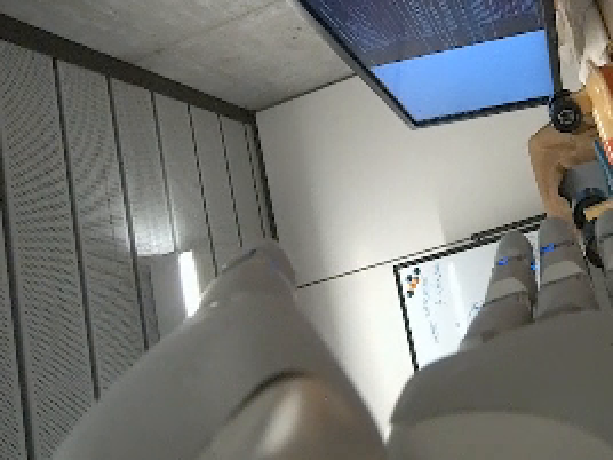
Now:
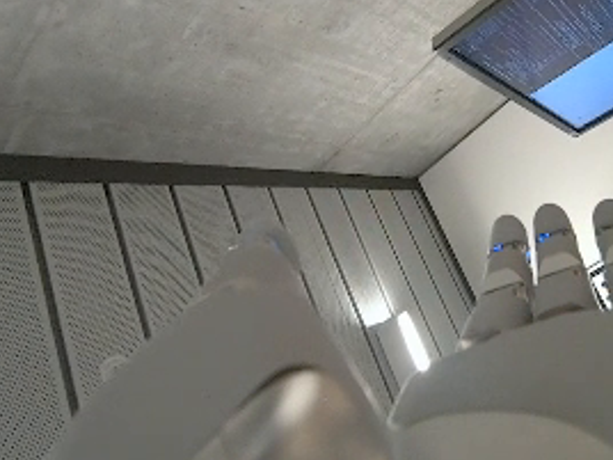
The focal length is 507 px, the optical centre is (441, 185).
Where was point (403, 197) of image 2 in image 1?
[231, 128]
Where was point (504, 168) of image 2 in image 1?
[345, 134]
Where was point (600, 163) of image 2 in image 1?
[433, 164]
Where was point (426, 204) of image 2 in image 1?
[256, 144]
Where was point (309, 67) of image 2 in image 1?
out of view
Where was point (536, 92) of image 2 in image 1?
[377, 68]
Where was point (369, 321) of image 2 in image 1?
[144, 250]
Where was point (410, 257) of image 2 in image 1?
[218, 193]
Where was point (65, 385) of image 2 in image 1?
out of view
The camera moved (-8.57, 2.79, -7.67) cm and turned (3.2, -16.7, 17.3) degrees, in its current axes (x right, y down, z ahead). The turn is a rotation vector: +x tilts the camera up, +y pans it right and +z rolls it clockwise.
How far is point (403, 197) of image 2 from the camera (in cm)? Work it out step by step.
Match in image 1: (231, 128)
Lens distortion: small
Without the rotation = (231, 128) rotated by (-3.2, 16.7, -17.3) degrees = (385, 198)
Disparity in x = 385 − 403 = -18 px
Pixels from centre = 385 − 441 = -56 px
Depth = (focal length × move right − pixels from centre × move ahead) ÷ disparity = (507 × (-8.57) − (-56) × (-7.67)) ÷ (-18) = (-4344.99 − 429.52) ÷ (-18) = -4774.51 ÷ (-18) = 265.3 cm
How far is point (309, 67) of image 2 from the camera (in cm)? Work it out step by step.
Match in image 1: out of view, so can't triangulate
Depth ≈ 166.1 cm
